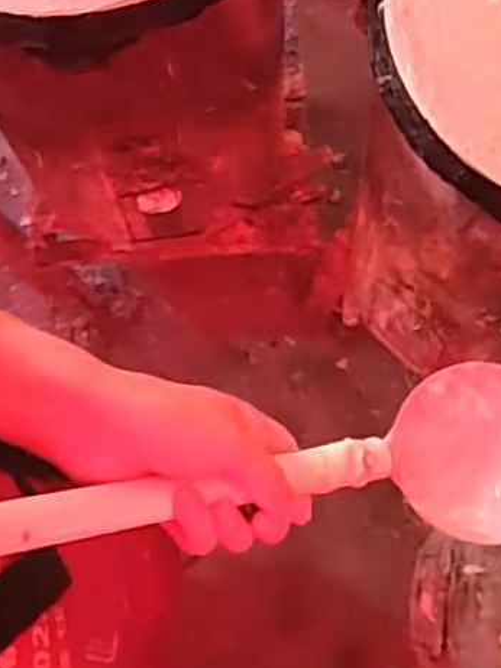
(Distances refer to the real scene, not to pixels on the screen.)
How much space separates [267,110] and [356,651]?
809 millimetres

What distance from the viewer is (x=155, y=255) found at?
3.603ft

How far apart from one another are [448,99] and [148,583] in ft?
1.417

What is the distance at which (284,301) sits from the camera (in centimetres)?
137.5

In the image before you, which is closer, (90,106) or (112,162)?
(90,106)

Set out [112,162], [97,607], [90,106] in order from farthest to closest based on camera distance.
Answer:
[112,162], [90,106], [97,607]

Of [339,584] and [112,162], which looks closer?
[112,162]

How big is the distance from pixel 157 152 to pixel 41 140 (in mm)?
120

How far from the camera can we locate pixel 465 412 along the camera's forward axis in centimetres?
47.3

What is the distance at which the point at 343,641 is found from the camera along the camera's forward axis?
1273mm

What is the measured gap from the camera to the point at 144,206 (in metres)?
0.925

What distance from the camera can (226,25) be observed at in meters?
0.715

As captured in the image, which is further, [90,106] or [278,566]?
[278,566]

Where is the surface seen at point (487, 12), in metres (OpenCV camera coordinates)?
(0.183, -0.250, 0.613)

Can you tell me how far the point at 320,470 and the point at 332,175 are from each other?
41.76 inches

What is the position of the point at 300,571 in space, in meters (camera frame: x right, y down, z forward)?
(0.079, 0.371, 1.332)

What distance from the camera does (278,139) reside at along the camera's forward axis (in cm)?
103.3

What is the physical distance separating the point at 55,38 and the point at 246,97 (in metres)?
0.274

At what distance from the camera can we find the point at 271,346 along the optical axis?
4.457ft

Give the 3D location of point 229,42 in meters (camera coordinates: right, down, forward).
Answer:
(-0.020, -0.275, 0.746)

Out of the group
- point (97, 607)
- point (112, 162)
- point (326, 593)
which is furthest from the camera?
point (326, 593)

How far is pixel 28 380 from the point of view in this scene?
0.356 metres

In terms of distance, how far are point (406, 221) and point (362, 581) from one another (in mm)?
732
